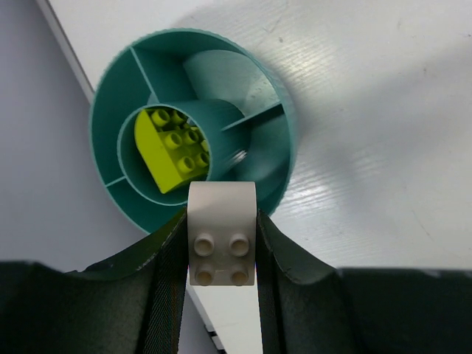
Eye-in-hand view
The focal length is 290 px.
The vertical direction in the picture that takes the lime green brick at x=173, y=147 to the glossy white brick at x=222, y=236 is down.
To line up with the gripper, the lime green brick at x=173, y=147 should be shifted sideways, as seen in the image, to the right.
